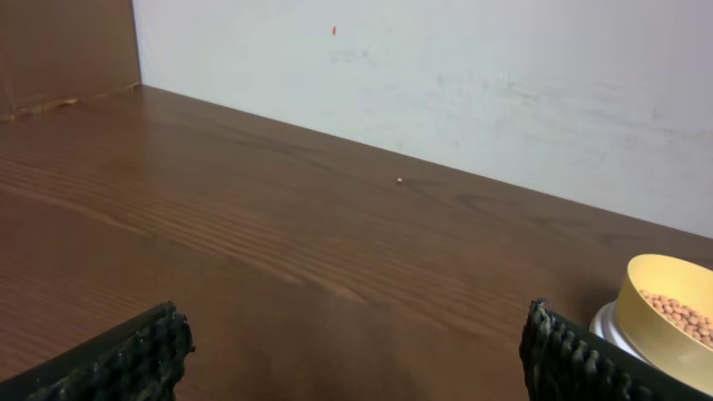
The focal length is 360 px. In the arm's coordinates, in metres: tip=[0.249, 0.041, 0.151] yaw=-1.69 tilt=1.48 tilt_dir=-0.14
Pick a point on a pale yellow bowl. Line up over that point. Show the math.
Pale yellow bowl: at (662, 274)
Going straight down, the gripper lands: below the picture
Gap right in the picture ≈ 0.289 m
Gap up in the picture ≈ 0.173 m
Picture right, in the arm's axes = (cos(yaw), sin(yaw)) = (cos(-1.69), sin(-1.69)) = (-0.119, -0.993)
Picture up, in the arm's axes = (-sin(yaw), cos(yaw)) = (0.993, -0.119)
Move = gap right * picture right + gap up * picture up = 0.289 * (-0.119, -0.993) + 0.173 * (0.993, -0.119) = (0.137, -0.308) m
New position = tip + move = (0.249, 0.041) + (0.137, -0.308) = (0.386, -0.267) m
Length of the move = sqrt(0.137^2 + (-0.308)^2) = 0.337 m
Lined up to begin with (within 0.02 m)? 0.337 >= 0.02, so no
